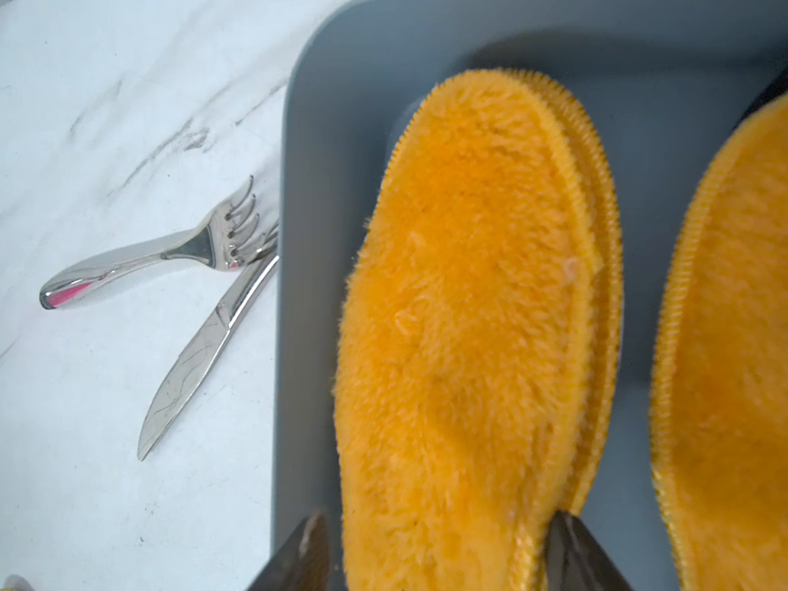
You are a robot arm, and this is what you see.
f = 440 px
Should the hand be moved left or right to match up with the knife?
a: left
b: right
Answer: a
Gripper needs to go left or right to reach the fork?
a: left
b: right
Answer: a
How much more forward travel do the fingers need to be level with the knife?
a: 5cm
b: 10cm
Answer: b
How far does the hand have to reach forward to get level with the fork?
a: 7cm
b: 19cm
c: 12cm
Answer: c
